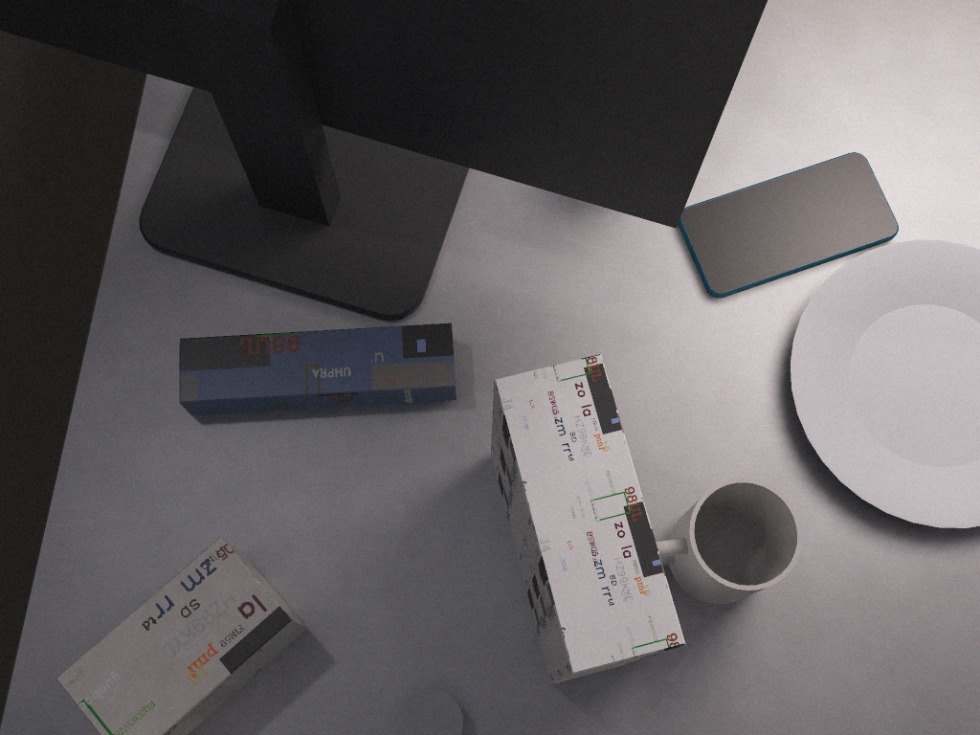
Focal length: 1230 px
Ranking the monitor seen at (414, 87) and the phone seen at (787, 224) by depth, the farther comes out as the phone.
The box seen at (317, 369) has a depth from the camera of 84.3 cm.
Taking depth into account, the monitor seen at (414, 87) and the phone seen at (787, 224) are 33.3 cm apart.
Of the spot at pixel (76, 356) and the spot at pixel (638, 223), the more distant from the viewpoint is the spot at pixel (76, 356).
